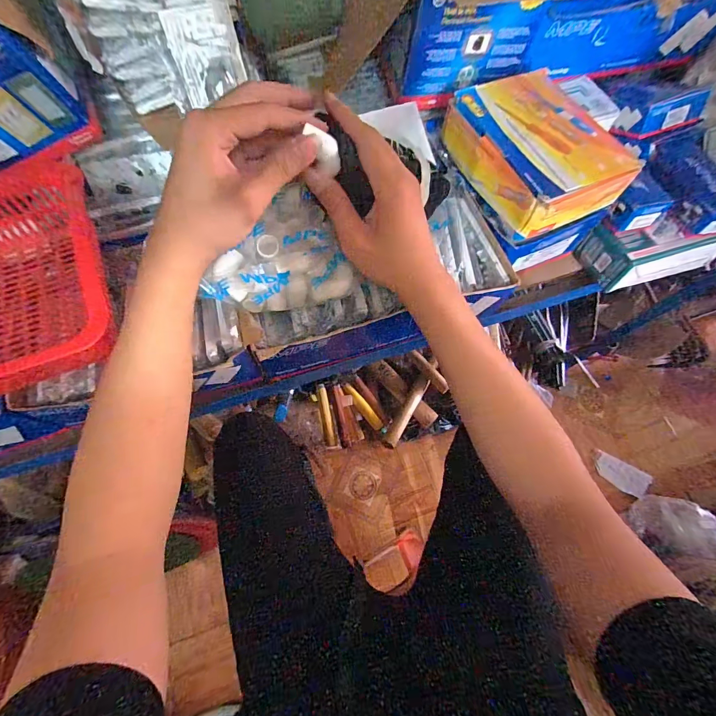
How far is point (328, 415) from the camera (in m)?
0.858
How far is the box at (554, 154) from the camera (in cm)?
41.5
